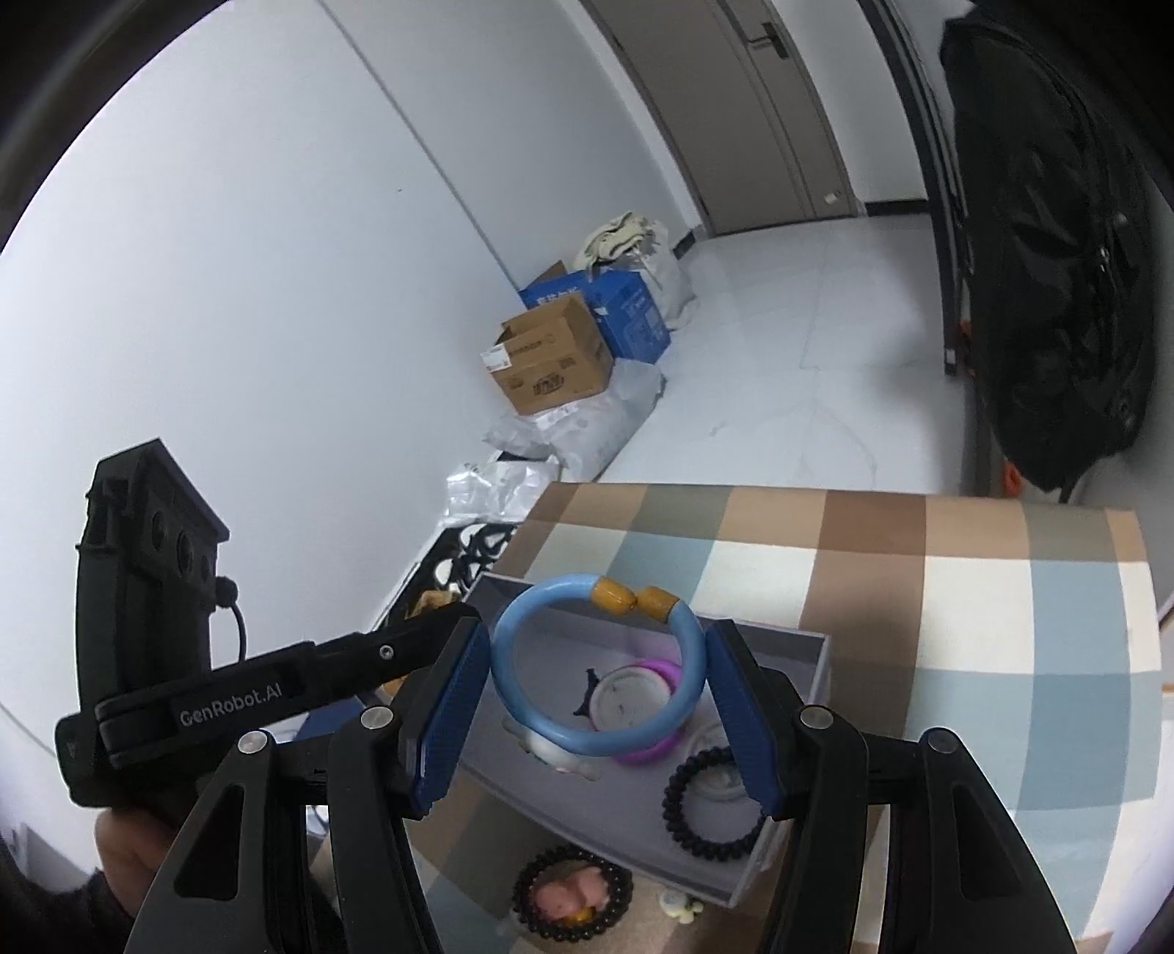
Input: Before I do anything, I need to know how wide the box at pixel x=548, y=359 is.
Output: Approximately 28.8 centimeters.
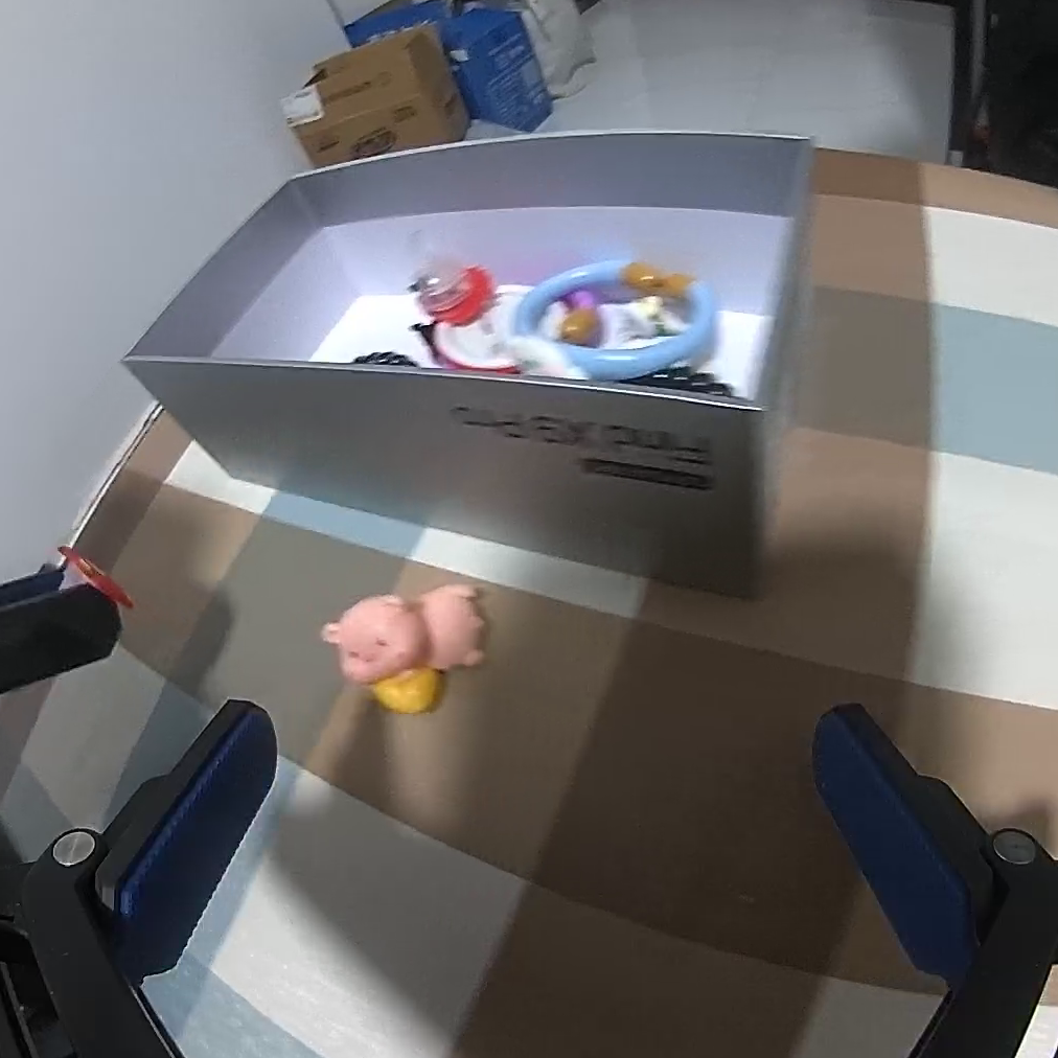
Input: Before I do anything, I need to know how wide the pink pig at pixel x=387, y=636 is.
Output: Approximately 1.5 centimeters.
